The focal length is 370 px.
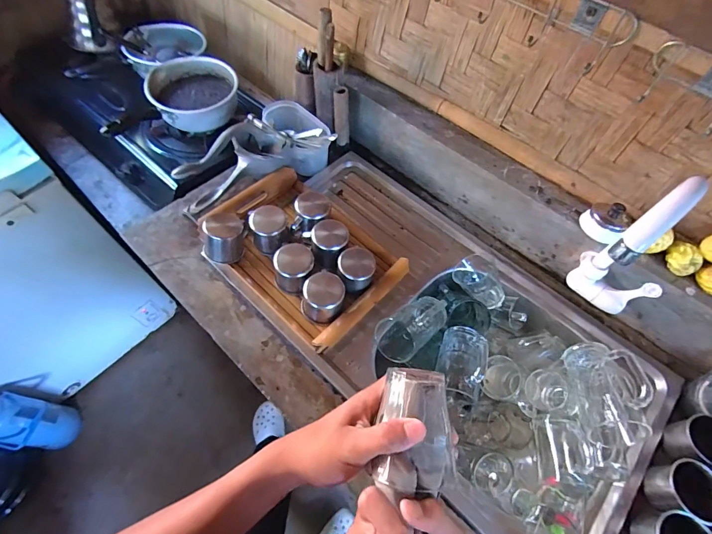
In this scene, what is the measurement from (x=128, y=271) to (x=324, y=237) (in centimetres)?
90.0

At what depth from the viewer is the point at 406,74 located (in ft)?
2.522

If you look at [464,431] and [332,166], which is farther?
[332,166]

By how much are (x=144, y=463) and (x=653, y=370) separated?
146.2 cm

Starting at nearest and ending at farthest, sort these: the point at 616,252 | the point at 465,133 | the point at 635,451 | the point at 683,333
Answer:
the point at 616,252 → the point at 635,451 → the point at 683,333 → the point at 465,133

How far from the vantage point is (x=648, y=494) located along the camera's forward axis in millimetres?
515

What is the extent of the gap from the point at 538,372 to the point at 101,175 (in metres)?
1.078

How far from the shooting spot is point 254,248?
2.237ft

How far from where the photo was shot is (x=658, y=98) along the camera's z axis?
52.3 centimetres

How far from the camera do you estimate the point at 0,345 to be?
3.491ft

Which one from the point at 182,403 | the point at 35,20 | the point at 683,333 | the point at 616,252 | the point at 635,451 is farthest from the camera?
the point at 182,403

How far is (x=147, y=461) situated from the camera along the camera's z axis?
4.128 feet

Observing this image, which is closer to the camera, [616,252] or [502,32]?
[616,252]

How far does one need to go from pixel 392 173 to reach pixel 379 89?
0.596 feet

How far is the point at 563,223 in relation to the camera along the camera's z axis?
636mm

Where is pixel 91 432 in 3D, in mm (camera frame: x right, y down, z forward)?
(-951, 594, 1326)

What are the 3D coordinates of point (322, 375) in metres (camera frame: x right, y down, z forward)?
(-0.053, 0.173, 0.590)

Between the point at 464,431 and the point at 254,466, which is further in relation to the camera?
the point at 464,431

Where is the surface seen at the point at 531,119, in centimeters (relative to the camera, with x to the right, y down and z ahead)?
(31.3, -26.4, 65.8)

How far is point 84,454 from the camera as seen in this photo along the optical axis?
129.6 cm

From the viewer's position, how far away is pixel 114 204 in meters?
0.874

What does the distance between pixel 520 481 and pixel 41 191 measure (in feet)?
3.729

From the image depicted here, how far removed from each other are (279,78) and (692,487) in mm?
1159
